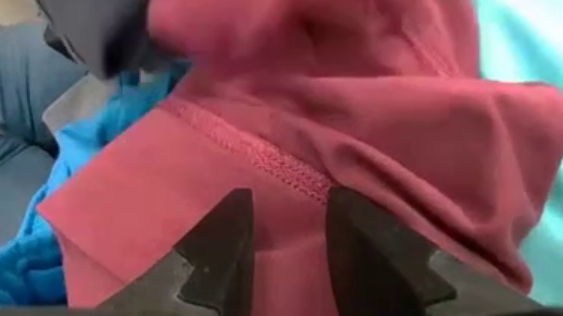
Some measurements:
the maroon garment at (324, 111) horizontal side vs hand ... Right.
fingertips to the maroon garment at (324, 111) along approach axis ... 0.015 m.
